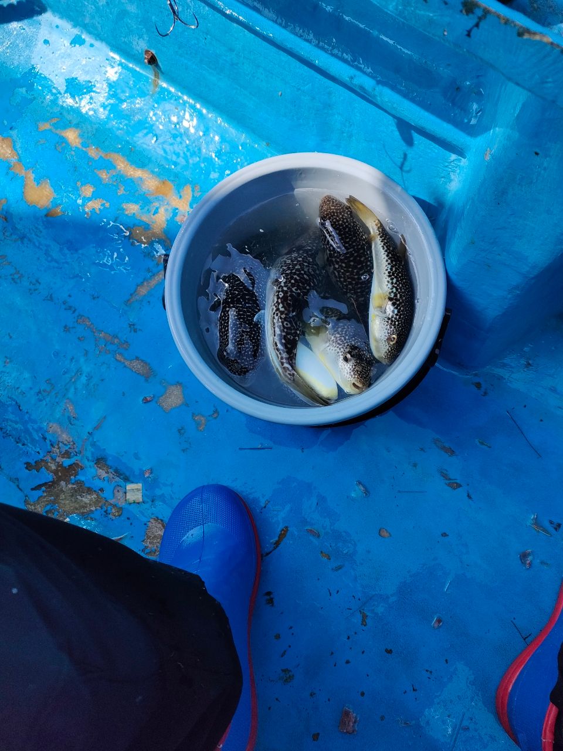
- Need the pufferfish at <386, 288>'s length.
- It comes to about 0.183 metres.
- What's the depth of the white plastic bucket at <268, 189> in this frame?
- Around 0.747 metres.
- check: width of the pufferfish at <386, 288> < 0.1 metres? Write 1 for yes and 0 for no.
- 1
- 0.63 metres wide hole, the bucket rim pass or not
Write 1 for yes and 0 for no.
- 1
